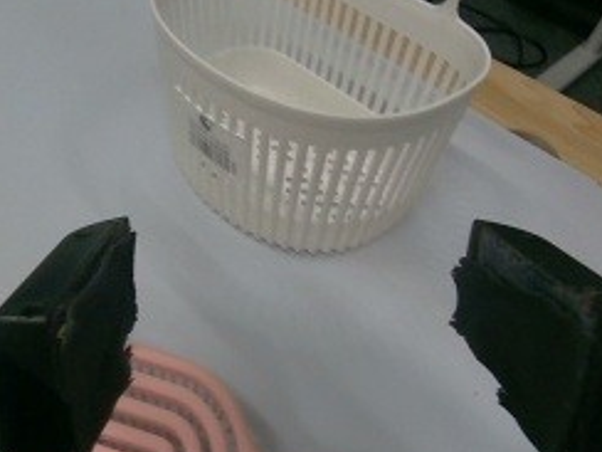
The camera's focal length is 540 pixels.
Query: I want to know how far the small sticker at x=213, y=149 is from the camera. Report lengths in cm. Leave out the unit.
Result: 24.4
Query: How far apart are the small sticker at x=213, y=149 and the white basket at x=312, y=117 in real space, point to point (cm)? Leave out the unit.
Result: 6.2
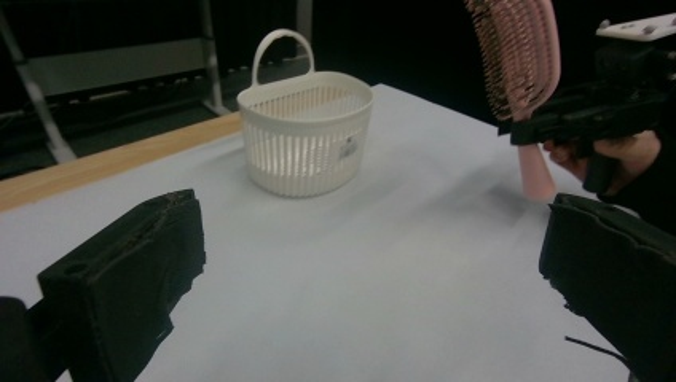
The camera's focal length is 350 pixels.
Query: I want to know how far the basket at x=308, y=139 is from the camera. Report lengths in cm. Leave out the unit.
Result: 34.5
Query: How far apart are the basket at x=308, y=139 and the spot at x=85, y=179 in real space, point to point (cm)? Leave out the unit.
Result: 28.3
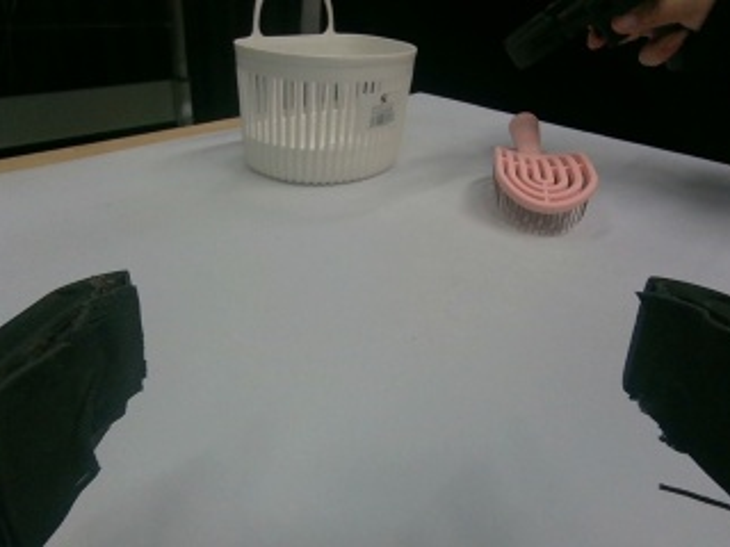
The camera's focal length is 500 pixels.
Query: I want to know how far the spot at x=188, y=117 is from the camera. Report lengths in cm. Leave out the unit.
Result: 185.3
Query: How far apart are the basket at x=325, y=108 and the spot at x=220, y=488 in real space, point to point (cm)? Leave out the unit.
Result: 28.7
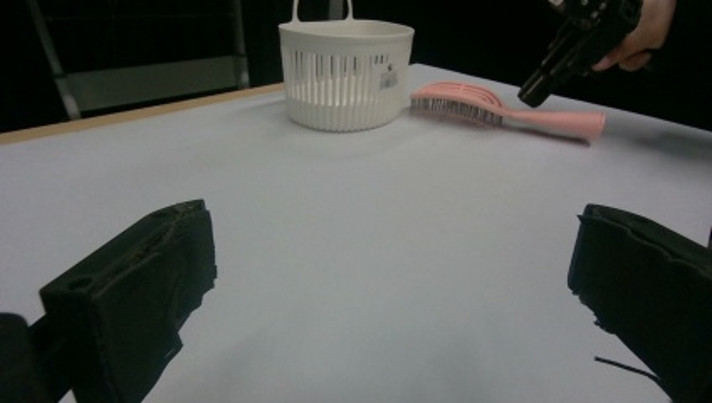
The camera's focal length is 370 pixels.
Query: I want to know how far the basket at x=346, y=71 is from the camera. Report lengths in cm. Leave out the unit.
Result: 37.0
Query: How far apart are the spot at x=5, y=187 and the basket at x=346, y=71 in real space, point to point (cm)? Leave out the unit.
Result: 30.3
